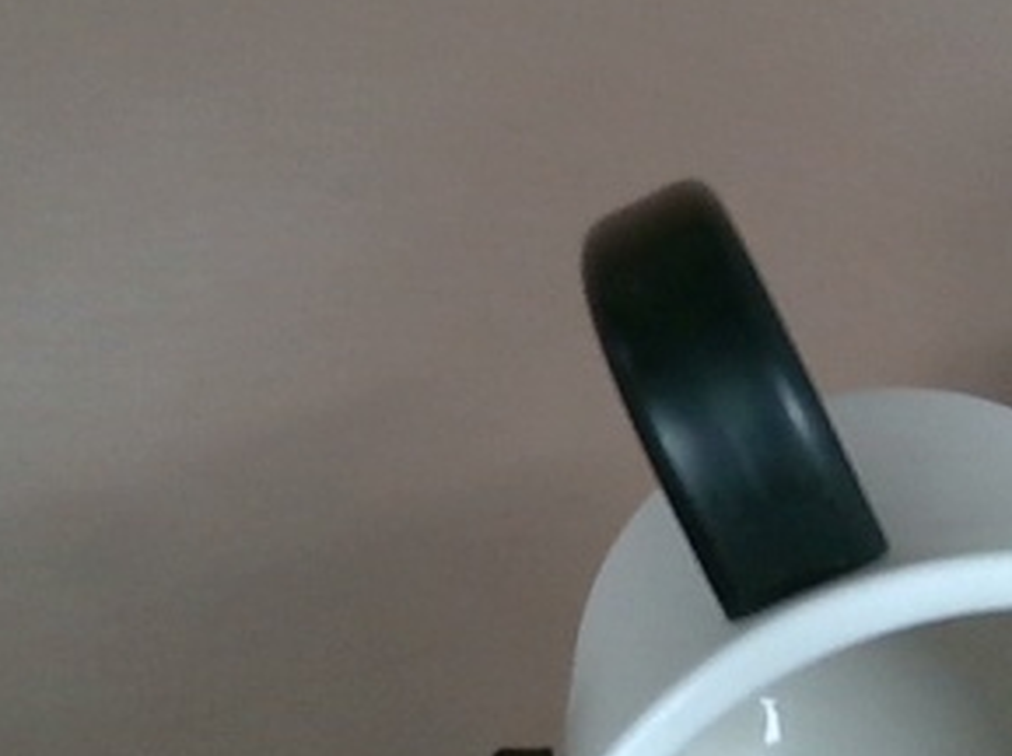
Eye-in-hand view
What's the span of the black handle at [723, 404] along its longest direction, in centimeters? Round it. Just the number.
4
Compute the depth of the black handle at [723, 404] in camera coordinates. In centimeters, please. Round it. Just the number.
11
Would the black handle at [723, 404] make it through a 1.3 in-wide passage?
Yes.
